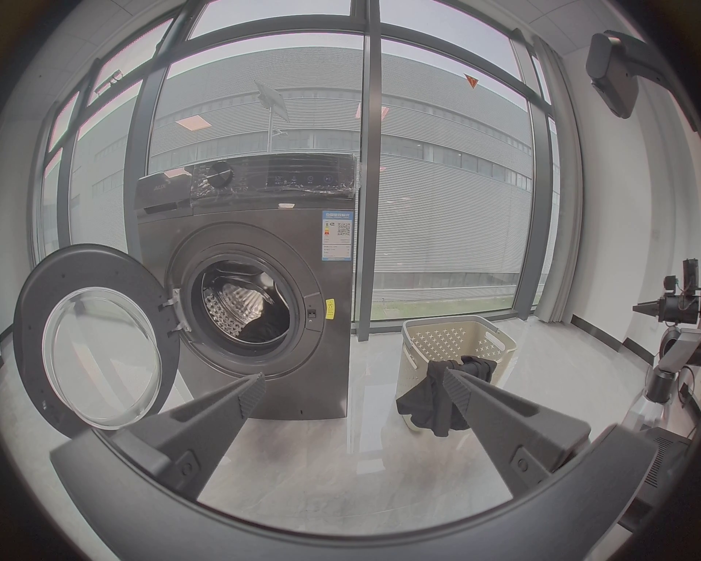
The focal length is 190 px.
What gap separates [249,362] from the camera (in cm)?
48.6

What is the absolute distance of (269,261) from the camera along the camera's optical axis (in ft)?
1.370

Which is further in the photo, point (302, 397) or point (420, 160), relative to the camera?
point (420, 160)

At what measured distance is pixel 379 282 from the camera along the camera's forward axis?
1.178m

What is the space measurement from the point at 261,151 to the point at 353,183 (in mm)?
853

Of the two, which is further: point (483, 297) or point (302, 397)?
point (483, 297)

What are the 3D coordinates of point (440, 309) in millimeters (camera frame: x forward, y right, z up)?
(1311, 671, -219)

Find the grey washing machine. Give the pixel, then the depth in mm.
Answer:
(256, 220), 374 mm

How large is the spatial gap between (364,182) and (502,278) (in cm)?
135.7

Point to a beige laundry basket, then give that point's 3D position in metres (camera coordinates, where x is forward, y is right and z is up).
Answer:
(452, 336), at (0.712, 0.425, -0.234)

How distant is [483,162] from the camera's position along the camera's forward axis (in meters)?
1.003

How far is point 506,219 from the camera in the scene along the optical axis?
115.7 centimetres

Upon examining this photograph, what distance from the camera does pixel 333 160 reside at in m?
0.360

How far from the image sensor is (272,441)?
499 mm

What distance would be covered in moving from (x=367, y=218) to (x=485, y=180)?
0.946 meters

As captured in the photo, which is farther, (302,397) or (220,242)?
(302,397)

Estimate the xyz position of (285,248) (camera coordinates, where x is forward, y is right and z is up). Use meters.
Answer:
(0.407, -0.143, 0.071)

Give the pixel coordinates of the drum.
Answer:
[237,302]

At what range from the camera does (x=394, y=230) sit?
3.561 ft

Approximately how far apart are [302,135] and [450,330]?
119.9cm
